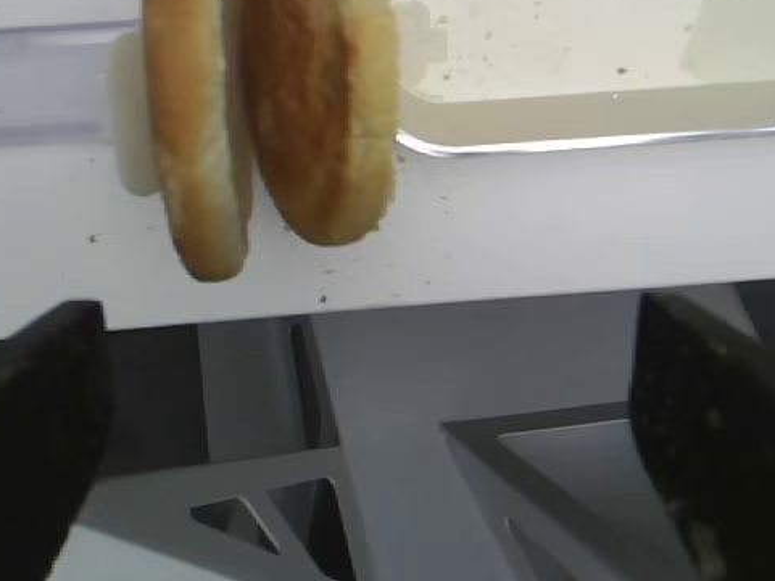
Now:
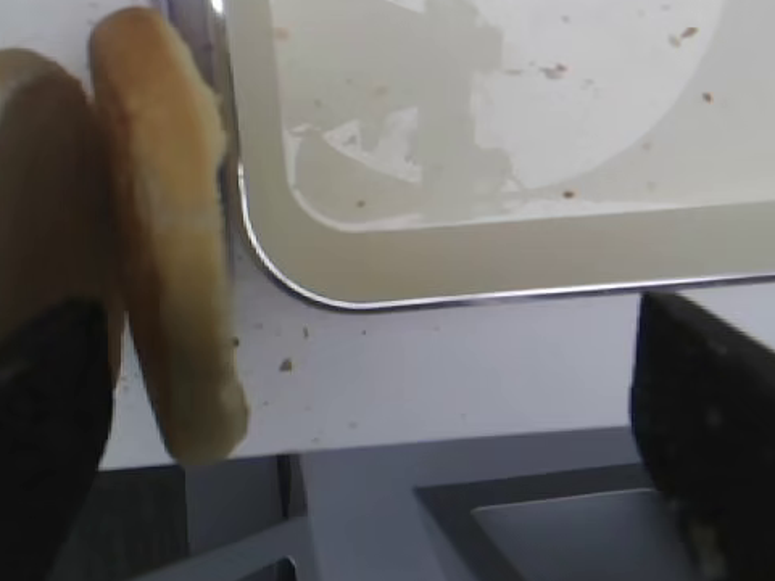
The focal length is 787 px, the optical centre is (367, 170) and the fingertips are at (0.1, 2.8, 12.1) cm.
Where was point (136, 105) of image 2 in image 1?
out of view
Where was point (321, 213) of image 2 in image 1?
[412, 85]
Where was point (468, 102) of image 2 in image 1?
out of view
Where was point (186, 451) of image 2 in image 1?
[345, 221]
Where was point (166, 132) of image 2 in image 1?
out of view
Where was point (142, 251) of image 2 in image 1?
[317, 49]
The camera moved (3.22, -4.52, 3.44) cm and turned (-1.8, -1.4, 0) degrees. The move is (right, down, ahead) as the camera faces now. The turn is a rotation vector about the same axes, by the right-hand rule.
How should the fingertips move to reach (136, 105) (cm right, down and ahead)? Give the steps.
Same point in image 1: out of view, so can't triangulate
Depth by eye: about 12.8 cm
Right of the camera = (x - centre x) * depth / focal length = (136 - 367) * 12.8 / 787 = -3.8 cm
Down from the camera = (y - centre y) * depth / focal length = (105 - 170) * 12.8 / 787 = -1.1 cm
From the fingertips = (right, down, depth) - fingertips = (-3.8, -1.1, 12.8) - (0.1, 2.8, 12.1) = (-3.9, -3.9, 0.7) cm
Would the fingertips close on that exact spot? no
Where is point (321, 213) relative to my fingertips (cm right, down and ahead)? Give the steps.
Same point in image 1: (412, 85)
Lens distortion: small
Corrected for the turn = (412, 85) rotated by (1.8, 1.4, 0) degrees = (432, 60)
Parallax in y = 60 - 213 = -153 px
Pixels from centre = 60 - 170 = -110 px
Depth = (focal length * move down - pixels from centre * move ahead) / parallax = (787 * (-4.52) - (-110) * 3.44) / (-153) = (-3557.24 - (-378.4)) / (-153) = -3178.84 / (-153) = 20.8 cm
Right of the camera = (x - centre x) * depth / focal length = (321 - 367) * 20.8 / 787 = -1.2 cm
Down from the camera = (y - centre y) * depth / focal length = (213 - 170) * 20.8 / 787 = 1.1 cm
From the fingertips = (right, down, depth) - fingertips = (-1.2, 1.1, 20.8) - (0.1, 2.8, 12.1) = (-1.3, -1.7, 8.7) cm
Would the fingertips close on that exact spot? no
